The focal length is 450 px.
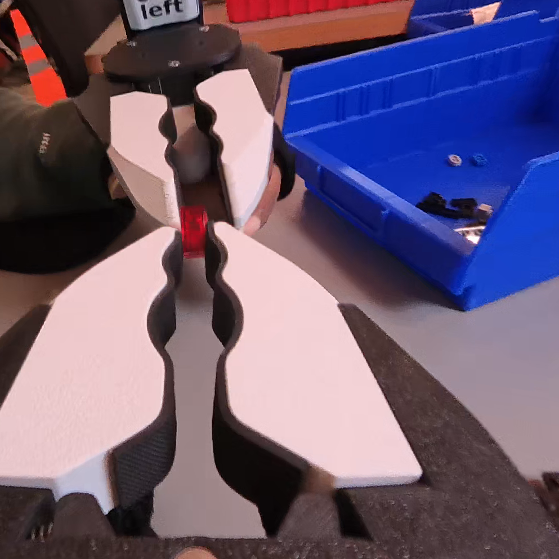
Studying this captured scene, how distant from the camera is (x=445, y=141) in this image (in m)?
0.47

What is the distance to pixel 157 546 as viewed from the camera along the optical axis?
0.05 m

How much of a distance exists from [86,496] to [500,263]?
255mm

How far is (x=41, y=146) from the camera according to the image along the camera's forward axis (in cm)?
32.5

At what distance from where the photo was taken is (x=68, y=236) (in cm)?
34.5

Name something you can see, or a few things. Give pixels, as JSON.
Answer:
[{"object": "small red brick", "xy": [192, 224]}]

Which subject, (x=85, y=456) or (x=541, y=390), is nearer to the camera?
(x=85, y=456)

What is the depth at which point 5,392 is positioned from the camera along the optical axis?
6.9 centimetres

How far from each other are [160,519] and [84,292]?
14.4cm

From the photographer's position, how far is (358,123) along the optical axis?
413 mm

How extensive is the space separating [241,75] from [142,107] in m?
0.05

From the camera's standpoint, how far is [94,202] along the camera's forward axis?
0.36 m

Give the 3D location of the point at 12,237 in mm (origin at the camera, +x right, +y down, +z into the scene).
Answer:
(-223, -36, 340)

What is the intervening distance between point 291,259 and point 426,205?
0.392 feet

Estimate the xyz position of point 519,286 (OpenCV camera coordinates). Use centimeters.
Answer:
(13.7, 0.2, 30.2)

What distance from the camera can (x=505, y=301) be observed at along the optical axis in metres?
0.30
